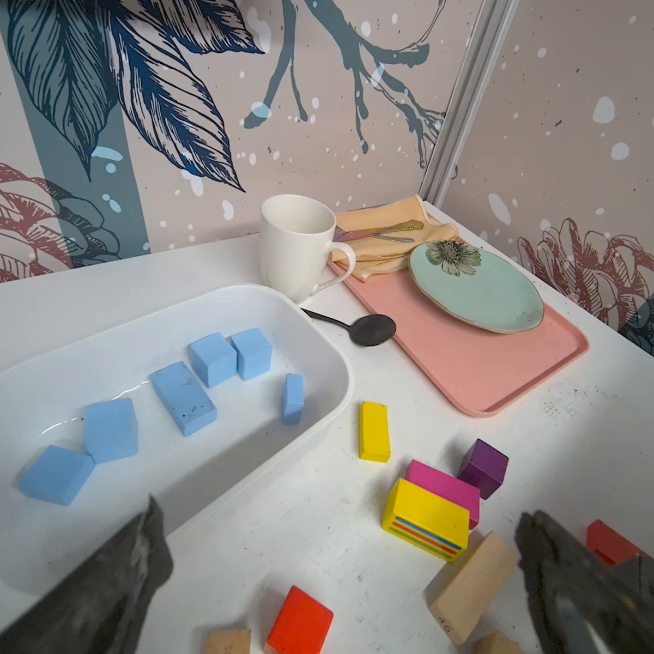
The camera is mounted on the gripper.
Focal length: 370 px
How close are the fingertips to the blue building blocks, distance-wise, in millimetres?
Answer: 252 millimeters
How close are the fingertips to the red block, distance-wise, in millimetres?
Answer: 163 millimeters
